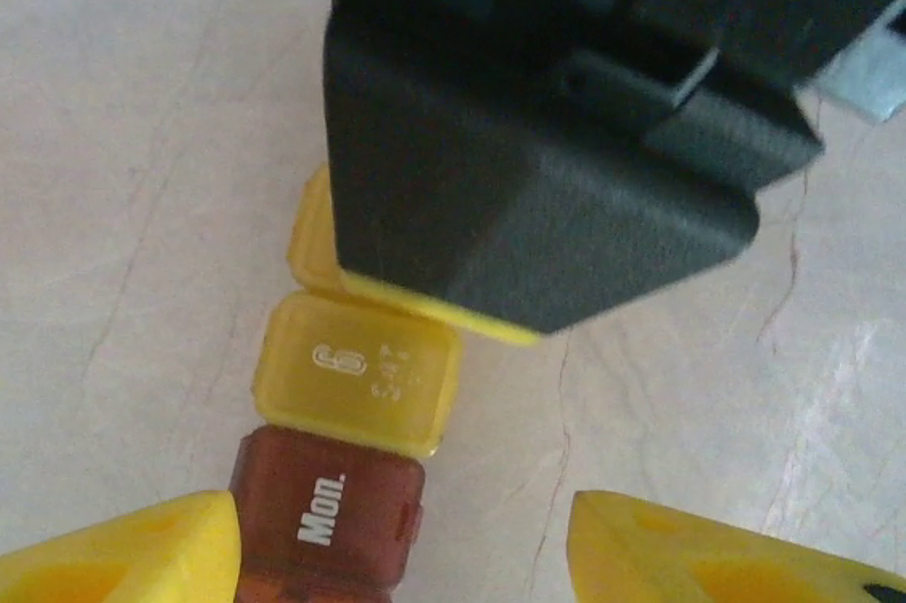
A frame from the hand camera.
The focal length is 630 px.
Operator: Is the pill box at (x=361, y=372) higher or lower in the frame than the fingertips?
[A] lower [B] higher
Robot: B
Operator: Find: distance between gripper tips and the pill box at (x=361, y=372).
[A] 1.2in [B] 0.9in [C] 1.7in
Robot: C
